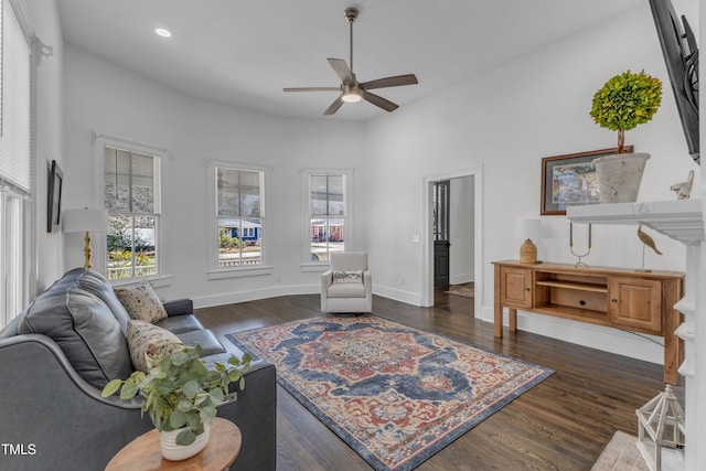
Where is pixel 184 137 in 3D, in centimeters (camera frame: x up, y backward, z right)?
(152, -514, -261)

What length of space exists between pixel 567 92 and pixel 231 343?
15.3 feet

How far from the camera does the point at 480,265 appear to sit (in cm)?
455

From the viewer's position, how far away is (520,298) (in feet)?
12.0

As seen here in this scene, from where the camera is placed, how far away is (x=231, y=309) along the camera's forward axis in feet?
17.1

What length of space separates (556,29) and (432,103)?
6.26 feet

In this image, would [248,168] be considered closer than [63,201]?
No

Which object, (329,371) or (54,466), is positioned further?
(329,371)

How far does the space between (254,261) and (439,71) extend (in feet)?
14.0

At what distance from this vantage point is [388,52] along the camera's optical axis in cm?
396

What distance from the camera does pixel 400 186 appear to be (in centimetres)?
580

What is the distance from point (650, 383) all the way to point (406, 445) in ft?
7.27

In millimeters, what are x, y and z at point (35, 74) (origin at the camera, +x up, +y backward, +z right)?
(1027, -2111, -2022)

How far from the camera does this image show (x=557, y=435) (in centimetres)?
204

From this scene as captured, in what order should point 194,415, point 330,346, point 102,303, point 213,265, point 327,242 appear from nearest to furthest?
point 194,415 → point 102,303 → point 330,346 → point 213,265 → point 327,242

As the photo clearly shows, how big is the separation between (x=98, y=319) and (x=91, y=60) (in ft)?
13.6

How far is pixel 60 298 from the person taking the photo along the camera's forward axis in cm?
134

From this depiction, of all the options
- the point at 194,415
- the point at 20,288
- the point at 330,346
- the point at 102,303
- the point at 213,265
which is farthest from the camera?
the point at 213,265

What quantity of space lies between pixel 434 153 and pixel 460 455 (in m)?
4.23

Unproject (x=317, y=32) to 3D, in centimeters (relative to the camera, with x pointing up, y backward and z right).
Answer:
(218, -356, -39)

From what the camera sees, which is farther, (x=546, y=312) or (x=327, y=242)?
(x=327, y=242)

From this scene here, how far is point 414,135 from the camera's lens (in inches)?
217

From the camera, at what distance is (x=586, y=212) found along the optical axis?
2.63ft
